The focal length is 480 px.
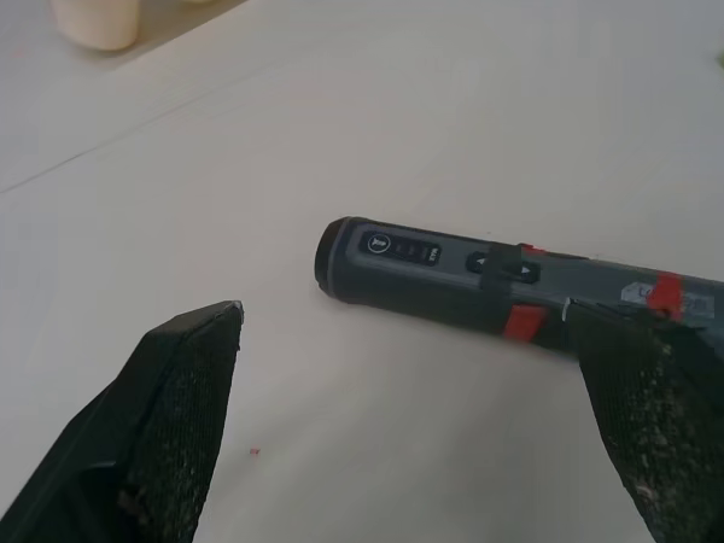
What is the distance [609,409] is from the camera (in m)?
0.08

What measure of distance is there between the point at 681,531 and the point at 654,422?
0.57 inches

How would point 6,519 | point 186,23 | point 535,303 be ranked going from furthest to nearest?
point 186,23
point 535,303
point 6,519

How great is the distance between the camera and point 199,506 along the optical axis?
77mm

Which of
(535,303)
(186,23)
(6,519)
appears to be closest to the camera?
(6,519)

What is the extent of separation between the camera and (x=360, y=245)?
0.17 metres

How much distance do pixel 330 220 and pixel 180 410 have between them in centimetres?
13.9

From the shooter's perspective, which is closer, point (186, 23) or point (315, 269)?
point (315, 269)

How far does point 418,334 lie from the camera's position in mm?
172

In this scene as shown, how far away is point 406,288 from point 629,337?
8.8 cm

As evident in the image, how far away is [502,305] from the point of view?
0.15m

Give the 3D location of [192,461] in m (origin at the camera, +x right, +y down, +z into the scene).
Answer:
(-0.026, 0.030, 0.074)

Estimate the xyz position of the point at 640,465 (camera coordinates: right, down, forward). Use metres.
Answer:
(0.044, 0.031, 0.074)

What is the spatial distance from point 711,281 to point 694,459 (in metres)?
0.11

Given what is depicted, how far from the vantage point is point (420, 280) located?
0.16 metres

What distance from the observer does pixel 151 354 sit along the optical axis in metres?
0.07

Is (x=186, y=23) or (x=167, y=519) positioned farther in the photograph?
(x=186, y=23)

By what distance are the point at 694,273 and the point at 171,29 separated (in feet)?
1.12

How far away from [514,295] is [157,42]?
303 millimetres

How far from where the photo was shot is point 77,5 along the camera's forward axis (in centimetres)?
28.6

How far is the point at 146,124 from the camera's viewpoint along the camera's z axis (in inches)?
10.76

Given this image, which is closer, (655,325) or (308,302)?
(655,325)

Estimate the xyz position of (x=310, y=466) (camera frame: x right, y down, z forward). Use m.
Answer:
(-0.015, 0.059, 0.142)
